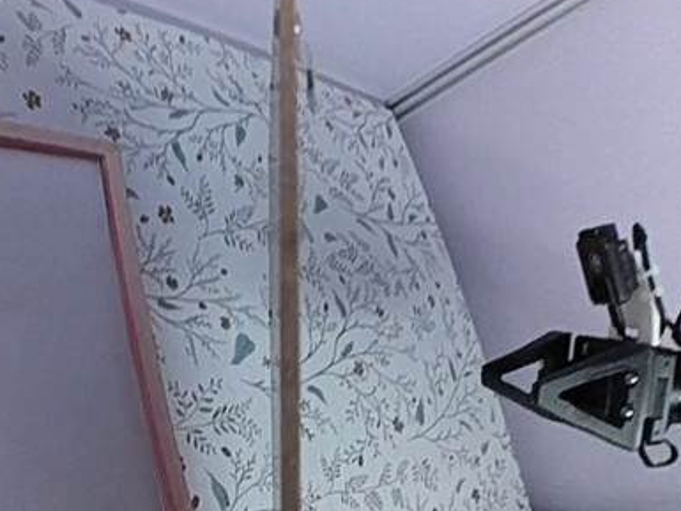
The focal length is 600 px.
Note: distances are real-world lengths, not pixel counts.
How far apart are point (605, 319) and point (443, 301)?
0.774ft

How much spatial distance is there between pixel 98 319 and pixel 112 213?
0.282 feet

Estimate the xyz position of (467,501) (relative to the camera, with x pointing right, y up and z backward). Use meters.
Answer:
(0.150, -0.279, -0.643)

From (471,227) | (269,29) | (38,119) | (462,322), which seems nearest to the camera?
(38,119)

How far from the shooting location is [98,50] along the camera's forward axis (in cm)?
48.5

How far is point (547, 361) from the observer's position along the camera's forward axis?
41.9 cm

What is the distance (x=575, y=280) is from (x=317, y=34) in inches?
19.06

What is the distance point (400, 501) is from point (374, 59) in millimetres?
594

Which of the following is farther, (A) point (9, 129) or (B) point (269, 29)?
(B) point (269, 29)

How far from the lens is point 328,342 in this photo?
22.28 inches

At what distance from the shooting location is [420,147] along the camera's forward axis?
0.96m

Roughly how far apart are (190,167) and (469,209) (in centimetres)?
50.8

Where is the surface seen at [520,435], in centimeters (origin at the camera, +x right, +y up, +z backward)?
(26.3, -25.7, -81.9)

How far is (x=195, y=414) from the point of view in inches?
16.24

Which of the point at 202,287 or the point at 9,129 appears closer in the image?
the point at 9,129

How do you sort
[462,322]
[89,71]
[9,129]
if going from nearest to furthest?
[9,129] → [89,71] → [462,322]

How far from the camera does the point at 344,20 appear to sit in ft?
2.39

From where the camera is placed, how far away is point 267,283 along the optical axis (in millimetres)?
538

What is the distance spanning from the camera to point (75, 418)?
1.112 feet

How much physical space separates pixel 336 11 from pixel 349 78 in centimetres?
16.4

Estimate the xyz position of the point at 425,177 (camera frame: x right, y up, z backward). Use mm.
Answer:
(136, 124, -954)

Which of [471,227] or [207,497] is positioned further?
[471,227]

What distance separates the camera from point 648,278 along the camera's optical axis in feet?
1.23
